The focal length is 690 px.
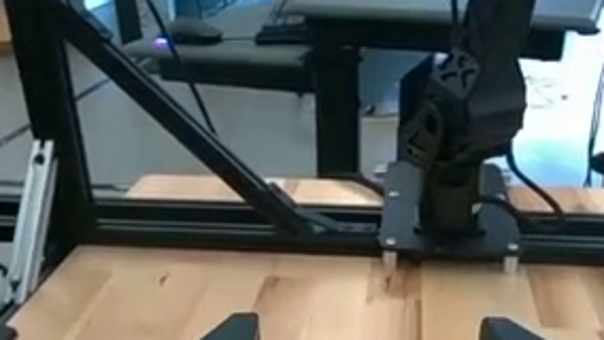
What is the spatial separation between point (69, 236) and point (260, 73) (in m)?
0.570

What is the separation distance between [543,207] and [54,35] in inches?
19.61

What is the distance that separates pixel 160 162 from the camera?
9.959 feet

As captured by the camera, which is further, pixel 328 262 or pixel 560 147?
pixel 560 147

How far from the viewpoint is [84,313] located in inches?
22.32

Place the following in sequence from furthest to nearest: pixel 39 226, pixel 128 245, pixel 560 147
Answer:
pixel 560 147, pixel 128 245, pixel 39 226

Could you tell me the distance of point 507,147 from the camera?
600 mm

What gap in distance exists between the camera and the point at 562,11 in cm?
104.3

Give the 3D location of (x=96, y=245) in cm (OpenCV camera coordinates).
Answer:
(-20.2, 7.5, 67.9)

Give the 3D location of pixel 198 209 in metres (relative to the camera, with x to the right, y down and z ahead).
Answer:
(-0.104, 0.041, 0.698)

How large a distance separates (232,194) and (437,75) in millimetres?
271

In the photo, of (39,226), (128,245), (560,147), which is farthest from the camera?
(560,147)

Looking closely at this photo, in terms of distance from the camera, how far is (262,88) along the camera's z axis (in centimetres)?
118.5

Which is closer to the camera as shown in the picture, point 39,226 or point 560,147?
point 39,226

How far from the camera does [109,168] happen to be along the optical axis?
3.018m

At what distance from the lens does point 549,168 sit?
3.007m

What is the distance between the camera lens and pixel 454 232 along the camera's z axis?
0.627 meters

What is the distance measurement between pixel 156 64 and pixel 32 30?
61.3cm

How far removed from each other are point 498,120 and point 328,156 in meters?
0.607

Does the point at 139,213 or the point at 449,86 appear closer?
the point at 449,86

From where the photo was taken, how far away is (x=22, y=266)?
23.56 inches

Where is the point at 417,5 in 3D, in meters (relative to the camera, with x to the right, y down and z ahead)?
(0.177, -0.248, 1.084)

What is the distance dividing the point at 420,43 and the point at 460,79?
0.505 m
